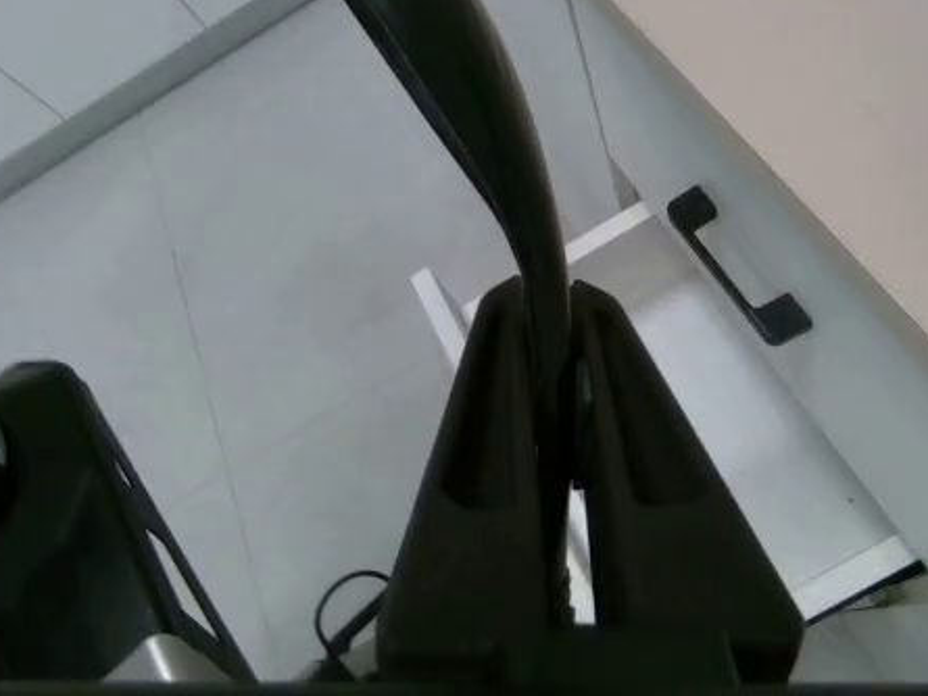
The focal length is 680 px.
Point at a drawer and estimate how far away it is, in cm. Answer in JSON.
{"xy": [785, 478], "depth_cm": 57.2}
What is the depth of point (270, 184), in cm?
144.4
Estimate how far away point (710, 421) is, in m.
0.61
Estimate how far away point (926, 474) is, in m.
0.29
